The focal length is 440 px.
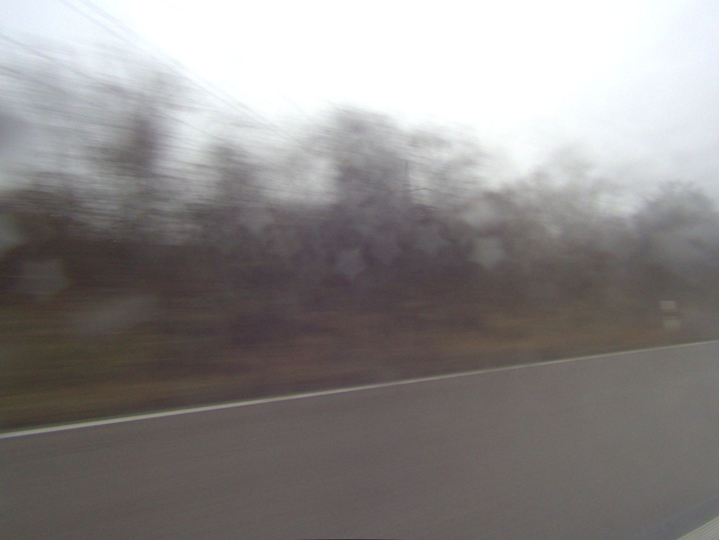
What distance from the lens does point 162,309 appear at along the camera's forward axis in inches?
330

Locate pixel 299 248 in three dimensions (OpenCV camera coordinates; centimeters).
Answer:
(-147, -50, 1077)

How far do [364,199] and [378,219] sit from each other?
0.68 meters

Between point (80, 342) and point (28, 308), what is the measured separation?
45.2 inches

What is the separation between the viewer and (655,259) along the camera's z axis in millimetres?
19902

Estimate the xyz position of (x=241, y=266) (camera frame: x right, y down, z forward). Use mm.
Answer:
(-2601, -75, 9763)

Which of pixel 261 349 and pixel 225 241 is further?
pixel 225 241

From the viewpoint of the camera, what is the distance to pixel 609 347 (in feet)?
31.6

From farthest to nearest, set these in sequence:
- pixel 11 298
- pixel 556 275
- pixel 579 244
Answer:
pixel 579 244 → pixel 556 275 → pixel 11 298

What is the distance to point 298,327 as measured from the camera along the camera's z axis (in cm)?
922

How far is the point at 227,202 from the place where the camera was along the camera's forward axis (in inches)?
399

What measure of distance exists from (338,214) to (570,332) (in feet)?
22.7

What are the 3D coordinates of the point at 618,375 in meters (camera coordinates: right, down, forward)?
(4.06, 1.59, 6.99)

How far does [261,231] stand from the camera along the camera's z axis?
11.1 meters

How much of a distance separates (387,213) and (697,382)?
7.75 m

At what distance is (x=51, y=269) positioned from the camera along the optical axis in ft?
26.8

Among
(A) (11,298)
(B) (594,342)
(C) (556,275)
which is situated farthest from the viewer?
(C) (556,275)

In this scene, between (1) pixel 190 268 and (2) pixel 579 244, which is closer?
(1) pixel 190 268

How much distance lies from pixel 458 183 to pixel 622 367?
731 centimetres

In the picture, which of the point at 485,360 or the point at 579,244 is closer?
the point at 485,360

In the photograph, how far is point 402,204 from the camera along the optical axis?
12.5m

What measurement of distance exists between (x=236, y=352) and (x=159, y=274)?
2.47 metres

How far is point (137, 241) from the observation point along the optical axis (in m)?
9.02
